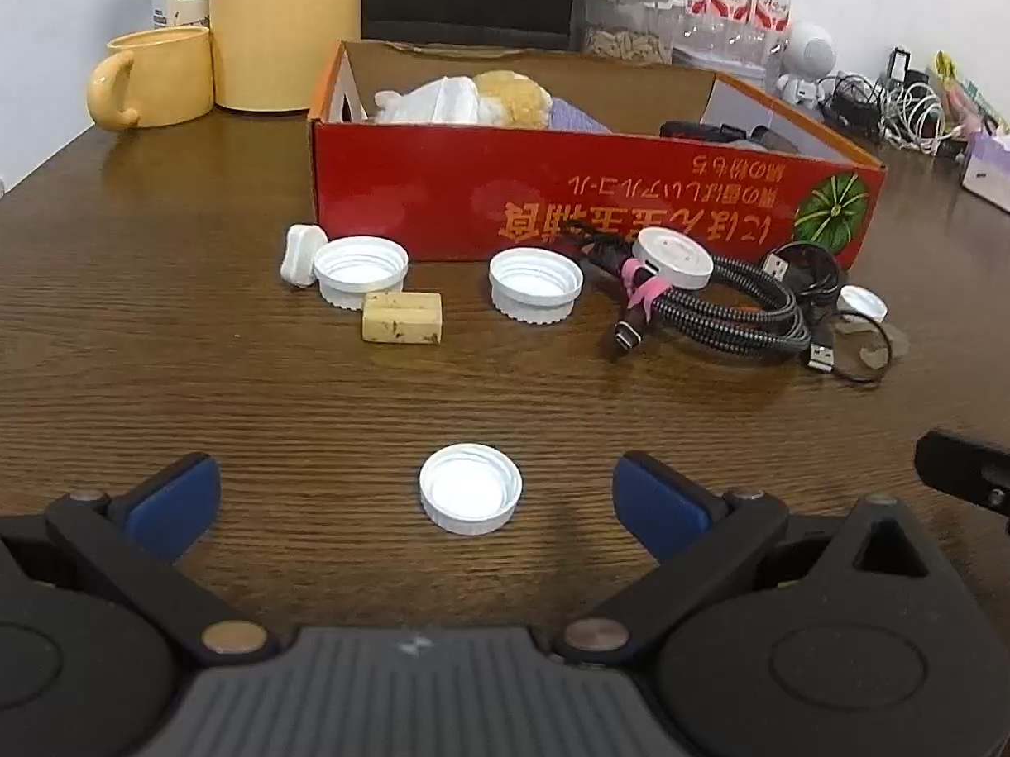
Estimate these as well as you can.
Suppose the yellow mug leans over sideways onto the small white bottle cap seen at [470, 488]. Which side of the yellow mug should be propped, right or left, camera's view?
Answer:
right
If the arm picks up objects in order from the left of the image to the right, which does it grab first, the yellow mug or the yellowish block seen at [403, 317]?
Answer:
the yellow mug
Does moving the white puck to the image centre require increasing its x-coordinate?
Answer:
no
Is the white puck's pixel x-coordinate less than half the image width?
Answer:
no
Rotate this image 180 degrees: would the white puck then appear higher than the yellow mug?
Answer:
yes
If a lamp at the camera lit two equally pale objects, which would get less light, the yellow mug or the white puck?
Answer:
the yellow mug
